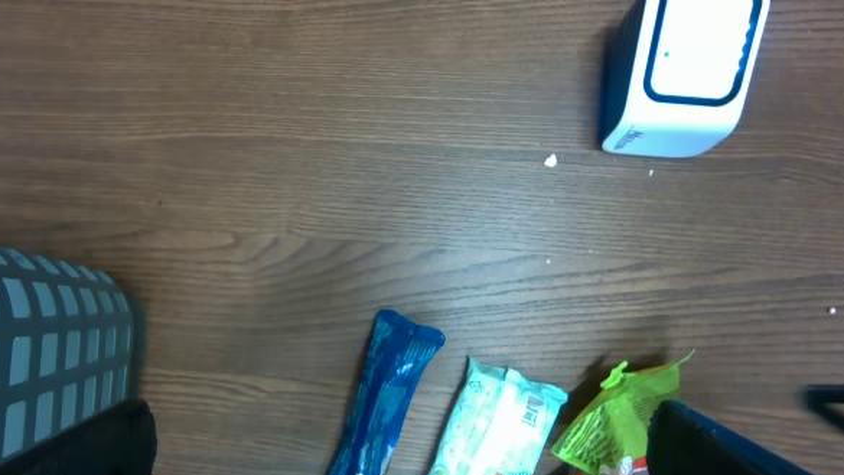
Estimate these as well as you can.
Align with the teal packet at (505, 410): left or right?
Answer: Looks like right.
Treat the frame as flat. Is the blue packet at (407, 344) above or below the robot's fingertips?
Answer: The blue packet at (407, 344) appears above the robot's fingertips in the frame.
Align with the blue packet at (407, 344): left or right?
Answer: Looks like right.
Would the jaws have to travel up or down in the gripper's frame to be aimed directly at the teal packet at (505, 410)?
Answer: Move the gripper down.
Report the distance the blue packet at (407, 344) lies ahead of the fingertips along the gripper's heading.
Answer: I'd say 23.8 centimeters.
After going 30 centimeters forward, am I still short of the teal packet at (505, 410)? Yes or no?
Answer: No
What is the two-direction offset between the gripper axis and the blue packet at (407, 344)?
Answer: You'd move 1.0 centimeters right and 15.3 centimeters down.
